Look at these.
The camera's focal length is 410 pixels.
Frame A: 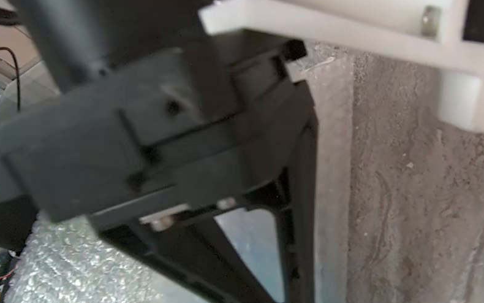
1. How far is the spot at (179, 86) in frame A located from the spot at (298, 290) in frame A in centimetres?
8 centimetres.
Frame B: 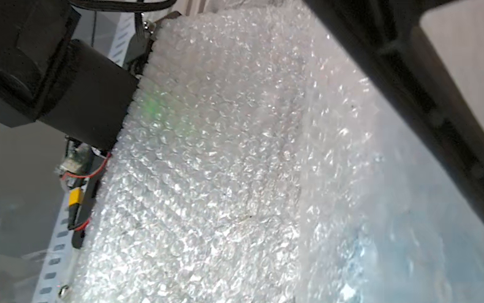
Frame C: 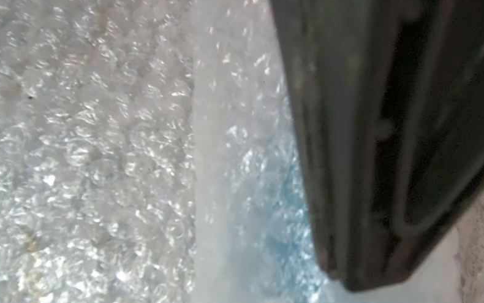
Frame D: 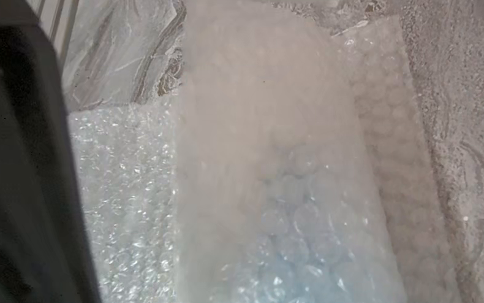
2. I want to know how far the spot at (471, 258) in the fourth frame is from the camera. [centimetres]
14 centimetres.
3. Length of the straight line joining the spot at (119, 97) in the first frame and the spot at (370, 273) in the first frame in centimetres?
15 centimetres.
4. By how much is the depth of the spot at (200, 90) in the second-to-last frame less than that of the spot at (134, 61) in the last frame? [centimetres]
17 centimetres.
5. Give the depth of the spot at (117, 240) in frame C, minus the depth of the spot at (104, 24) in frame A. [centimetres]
5 centimetres.
